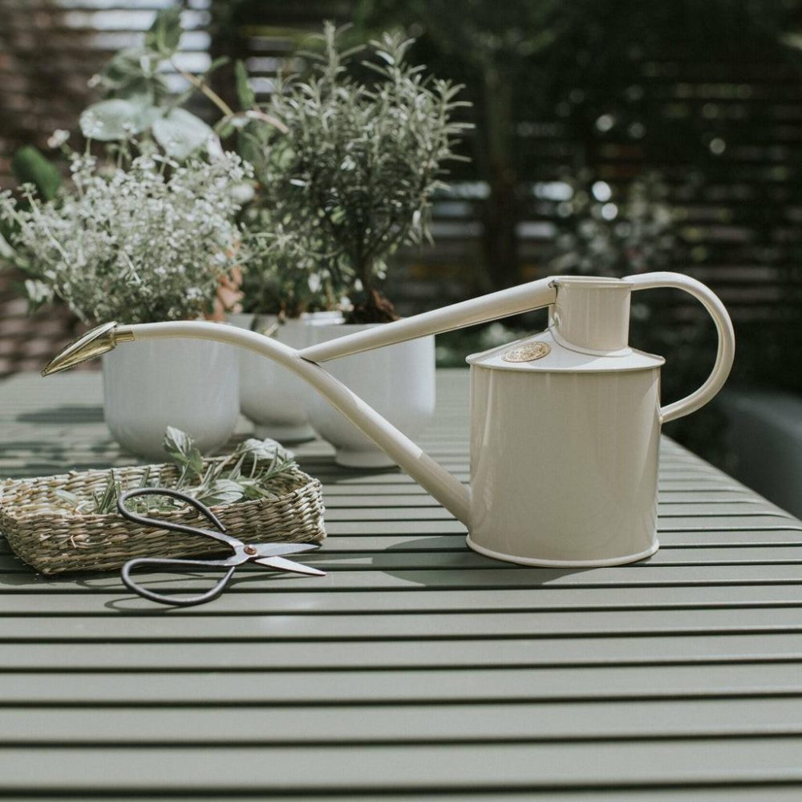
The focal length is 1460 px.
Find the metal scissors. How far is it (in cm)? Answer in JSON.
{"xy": [231, 563], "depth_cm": 79.9}
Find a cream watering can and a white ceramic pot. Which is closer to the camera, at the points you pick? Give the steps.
Cream watering can: at (519, 417), depth ≈ 79.6 cm
White ceramic pot: at (378, 389), depth ≈ 106.0 cm
Comparison: 79.6 < 106.0
Closer: cream watering can
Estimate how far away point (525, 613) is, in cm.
76.3
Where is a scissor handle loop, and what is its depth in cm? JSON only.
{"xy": [173, 523], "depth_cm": 81.6}
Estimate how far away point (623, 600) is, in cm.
77.8
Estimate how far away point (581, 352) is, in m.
0.81
